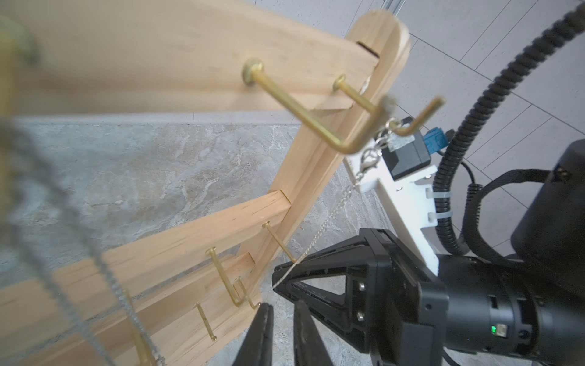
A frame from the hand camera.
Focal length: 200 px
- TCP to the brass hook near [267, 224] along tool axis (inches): 2.0
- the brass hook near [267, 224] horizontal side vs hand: left
